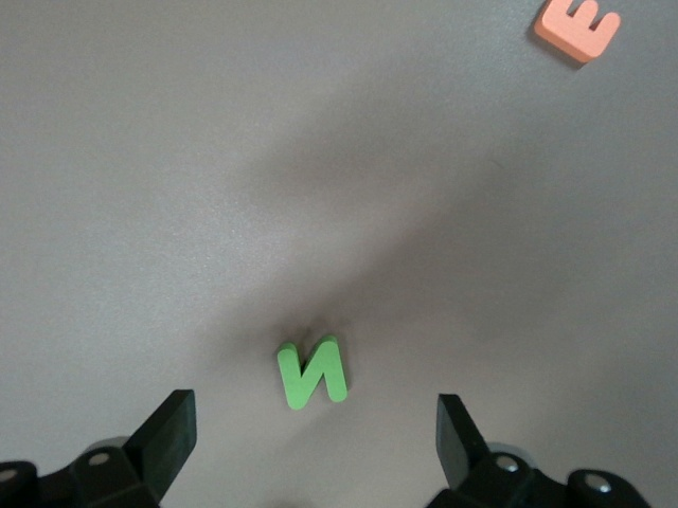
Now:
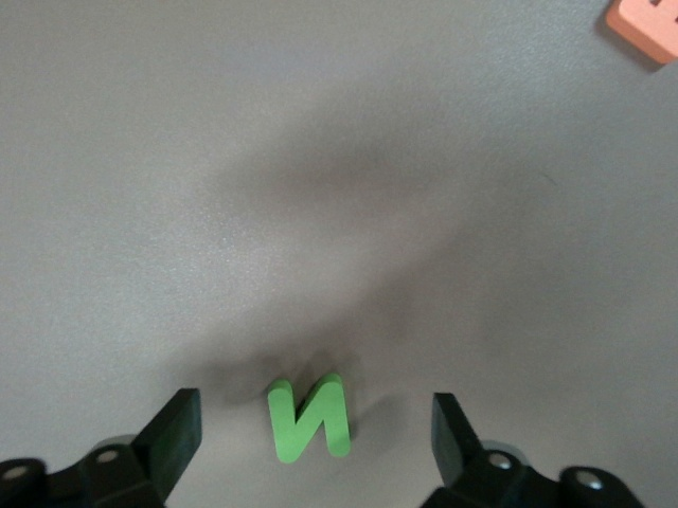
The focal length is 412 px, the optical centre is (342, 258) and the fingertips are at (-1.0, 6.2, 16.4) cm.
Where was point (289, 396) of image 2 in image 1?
[295, 355]
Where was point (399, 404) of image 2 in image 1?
[386, 357]
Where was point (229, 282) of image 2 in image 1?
[239, 265]
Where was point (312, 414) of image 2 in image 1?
[313, 368]
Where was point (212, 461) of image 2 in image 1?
[235, 414]
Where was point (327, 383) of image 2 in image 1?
[325, 343]
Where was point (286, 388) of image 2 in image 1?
[292, 349]
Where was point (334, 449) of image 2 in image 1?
[334, 396]
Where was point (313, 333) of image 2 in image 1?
[311, 303]
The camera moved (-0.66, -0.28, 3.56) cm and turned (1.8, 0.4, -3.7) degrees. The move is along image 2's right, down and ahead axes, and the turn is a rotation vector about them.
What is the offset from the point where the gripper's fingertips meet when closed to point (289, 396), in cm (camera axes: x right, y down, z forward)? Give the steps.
Same point in image 1: (295, 355)
Lens distortion: small
Corrected for the turn = (295, 355) rotated by (-1.8, -0.4, 3.7) degrees = (285, 365)
Shift in y = 365 - 396 = -31 px
Pixels from centre = 365 - 258 = 107 px
Depth = (focal length × move down - pixels from centre × move ahead) / shift = (412 × (-0.28) - 107 × 3.56) / (-31) = (-115.36 - 380.92) / (-31) = -496.28 / (-31) = 16.0 cm
Right of the camera = (x - centre x) × depth / focal length = (289 - 342) × 16.0 / 412 = -2.1 cm
Down from the camera = (y - centre y) × depth / focal length = (396 - 258) × 16.0 / 412 = 5.4 cm
Offset = (right, down, depth) - fingertips = (-2.1, 5.4, 16.0) - (-1.0, 6.2, 16.4) = (-1.1, -0.8, -0.4) cm
Between the fingers? yes
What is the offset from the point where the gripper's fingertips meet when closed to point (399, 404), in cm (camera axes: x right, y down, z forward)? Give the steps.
Same point in image 1: (386, 357)
Lens distortion: small
Corrected for the turn = (386, 357) rotated by (-1.8, -0.4, 3.7) degrees = (376, 373)
Shift in y = 373 - 404 = -31 px
Pixels from centre = 373 - 258 = 115 px
Depth = (focal length × move down - pixels from centre × move ahead) / shift = (412 × (-0.28) - 115 × 3.56) / (-31) = (-115.36 - 409.4) / (-31) = -524.76 / (-31) = 16.9 cm
Right of the camera = (x - centre x) × depth / focal length = (399 - 342) × 16.9 / 412 = 2.3 cm
Down from the camera = (y - centre y) × depth / focal length = (404 - 258) × 16.9 / 412 = 6.0 cm
Offset = (right, down, depth) - fingertips = (2.3, 6.0, 16.9) - (-1.0, 6.2, 16.4) = (3.3, -0.2, 0.5) cm
Between the fingers? maybe
